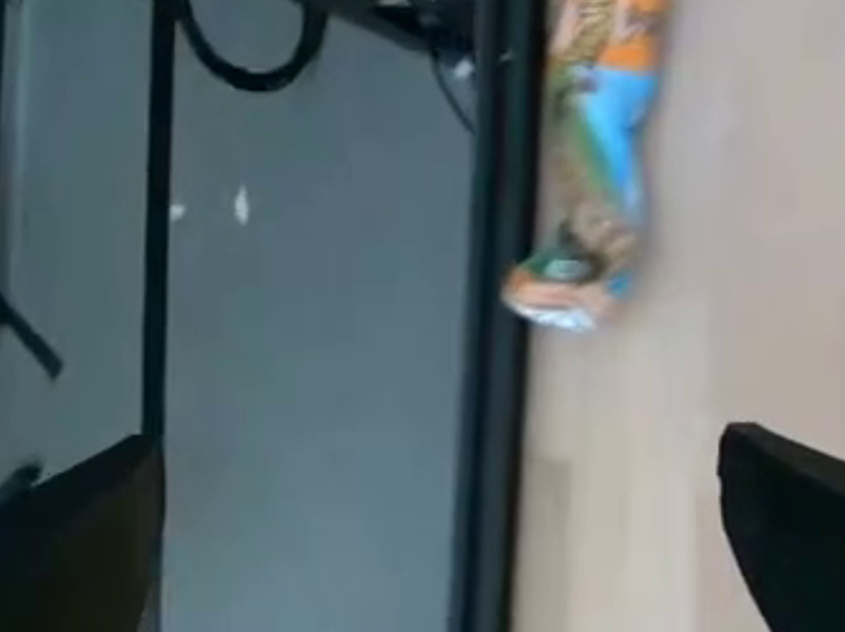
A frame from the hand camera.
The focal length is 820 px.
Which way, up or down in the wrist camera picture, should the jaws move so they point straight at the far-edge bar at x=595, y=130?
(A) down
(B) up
B
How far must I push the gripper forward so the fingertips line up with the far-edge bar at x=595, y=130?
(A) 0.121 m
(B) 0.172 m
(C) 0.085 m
B
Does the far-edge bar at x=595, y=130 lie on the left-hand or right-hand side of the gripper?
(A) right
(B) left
A
